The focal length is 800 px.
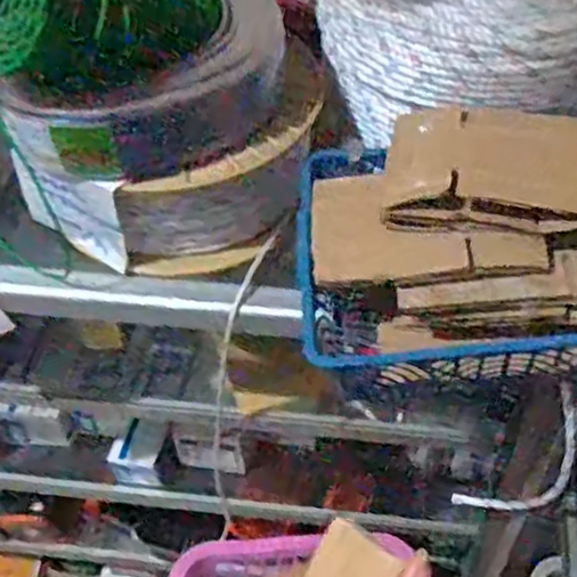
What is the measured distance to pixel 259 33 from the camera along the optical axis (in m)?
0.681

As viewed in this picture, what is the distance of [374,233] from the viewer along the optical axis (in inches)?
24.70

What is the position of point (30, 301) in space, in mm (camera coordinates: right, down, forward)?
(-245, 14, 780)

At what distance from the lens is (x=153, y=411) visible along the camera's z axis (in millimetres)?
1054

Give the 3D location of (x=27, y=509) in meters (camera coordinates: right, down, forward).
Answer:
(-0.405, 0.345, 1.251)

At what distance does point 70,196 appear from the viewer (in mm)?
680

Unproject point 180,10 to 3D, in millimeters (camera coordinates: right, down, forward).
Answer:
(-82, -214, 644)

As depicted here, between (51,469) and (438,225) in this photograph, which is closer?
(438,225)

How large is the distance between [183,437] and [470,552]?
0.408m

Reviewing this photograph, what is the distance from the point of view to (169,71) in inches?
25.39

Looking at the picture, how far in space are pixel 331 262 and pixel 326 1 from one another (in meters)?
0.250

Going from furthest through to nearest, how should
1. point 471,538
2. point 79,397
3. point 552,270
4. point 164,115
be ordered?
point 79,397, point 471,538, point 164,115, point 552,270

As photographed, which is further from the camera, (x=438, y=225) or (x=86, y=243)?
(x=86, y=243)

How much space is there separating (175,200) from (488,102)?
287 millimetres

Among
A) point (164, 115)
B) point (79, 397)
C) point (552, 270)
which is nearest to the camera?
point (552, 270)

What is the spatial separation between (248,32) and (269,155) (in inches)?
3.90

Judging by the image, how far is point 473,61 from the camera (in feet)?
2.076

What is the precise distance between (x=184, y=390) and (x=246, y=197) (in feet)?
1.514

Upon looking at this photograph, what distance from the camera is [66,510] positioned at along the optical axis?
4.158 feet

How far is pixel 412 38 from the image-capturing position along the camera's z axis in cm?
66.0

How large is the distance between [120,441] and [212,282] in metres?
0.386

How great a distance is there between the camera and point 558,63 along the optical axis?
634mm
